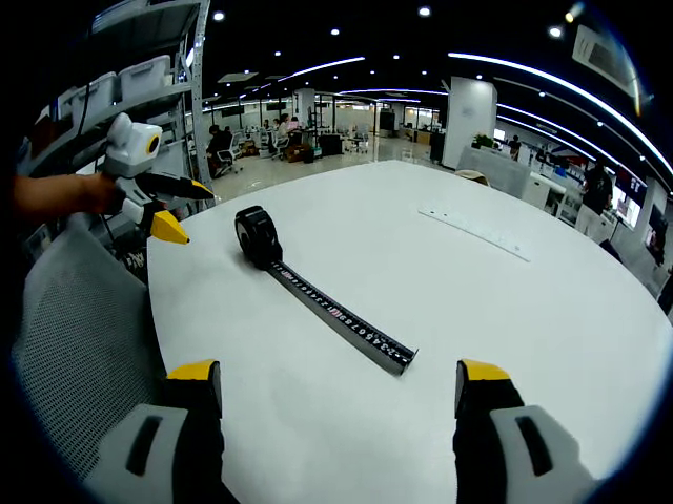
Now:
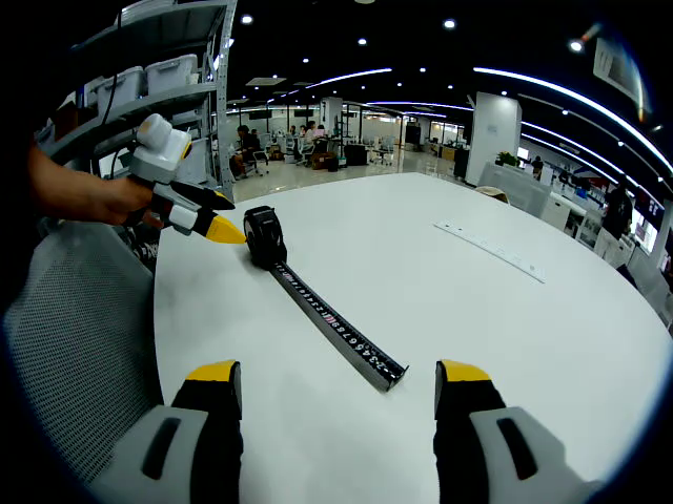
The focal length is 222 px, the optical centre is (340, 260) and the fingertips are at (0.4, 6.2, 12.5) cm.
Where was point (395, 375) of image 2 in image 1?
[407, 358]
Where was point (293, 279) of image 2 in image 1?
[293, 277]
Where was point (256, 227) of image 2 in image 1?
[250, 228]
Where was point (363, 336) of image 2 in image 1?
[371, 326]
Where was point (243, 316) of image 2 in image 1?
[244, 316]
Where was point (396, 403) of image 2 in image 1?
[410, 384]
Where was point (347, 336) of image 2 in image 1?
[356, 327]
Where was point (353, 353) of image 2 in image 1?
[364, 342]
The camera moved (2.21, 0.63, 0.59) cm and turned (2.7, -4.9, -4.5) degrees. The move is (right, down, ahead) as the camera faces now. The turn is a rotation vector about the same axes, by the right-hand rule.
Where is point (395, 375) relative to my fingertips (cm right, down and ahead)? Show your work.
Match in image 1: (407, 358)
Lens distortion: noticeable, but triangulation still works here
Corrected for the turn = (407, 358) rotated by (-2.7, 4.9, 4.5) degrees = (421, 380)
Shift in x = 421 - 395 = 26 px
Pixels from centre = 421 - 340 = 81 px
Depth = (focal length × move right - pixels from centre × move ahead) / shift = (222 × 2.21 - 81 × 0.59) / 26 = (490.62 - 47.79) / 26 = 442.83 / 26 = 17.0 cm
Right of the camera ≈ 4.8 cm
Down from the camera ≈ 10.0 cm
From the fingertips = (right, down, depth) - fingertips = (4.8, 10.0, 17.0) - (0.4, 6.2, 12.5) = (4.4, 3.8, 4.5) cm
Between the fingers? no
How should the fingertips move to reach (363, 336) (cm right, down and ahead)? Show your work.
Match in image 1: (371, 326)
Lens distortion: small
Corrected for the turn = (371, 326) rotated by (-2.7, 4.9, 4.5) degrees = (385, 342)
Shift in x = 385 - 363 = 22 px
Pixels from centre = 385 - 340 = 45 px
Depth = (focal length × move right - pixels from centre × move ahead) / shift = (222 × 2.21 - 45 × 0.59) / 22 = (490.62 - 26.55) / 22 = 464.07 / 22 = 21.1 cm
Right of the camera ≈ 2.3 cm
Down from the camera ≈ 7.6 cm
From the fingertips = (right, down, depth) - fingertips = (2.3, 7.6, 21.1) - (0.4, 6.2, 12.5) = (1.9, 1.4, 8.6) cm
Between the fingers? no
